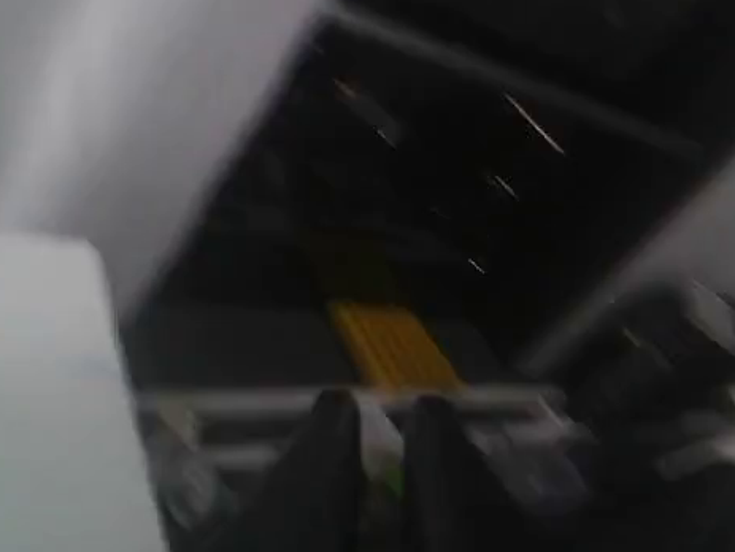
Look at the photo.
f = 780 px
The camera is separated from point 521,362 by 6 ft.
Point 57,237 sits 2 ft from the camera.
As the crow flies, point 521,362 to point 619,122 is 2 ft.
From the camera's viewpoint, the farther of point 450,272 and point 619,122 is point 450,272.
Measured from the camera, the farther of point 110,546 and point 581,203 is point 581,203.
